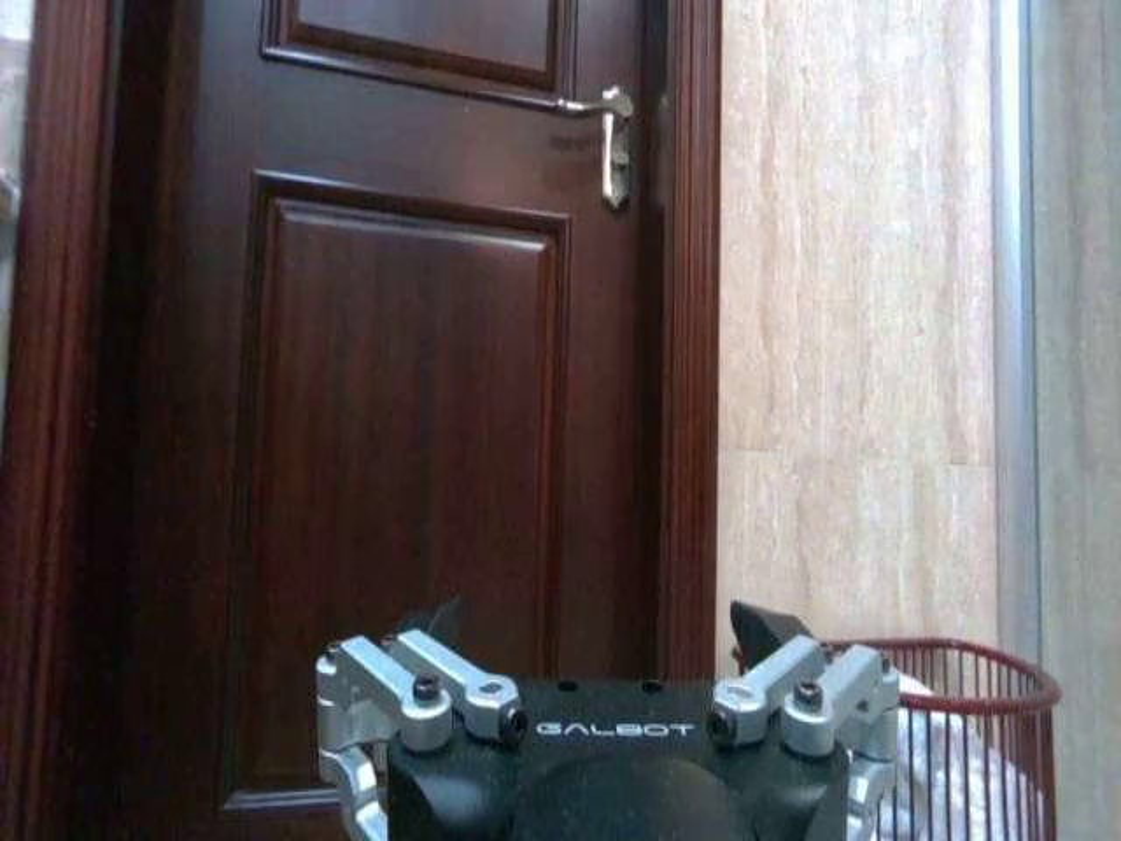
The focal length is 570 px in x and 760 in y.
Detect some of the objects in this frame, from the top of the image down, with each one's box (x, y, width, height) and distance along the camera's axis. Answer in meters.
dark brown wooden door: [114, 0, 546, 837]; 0.811 m
red wire basket: [862, 638, 199, 203]; 0.589 m

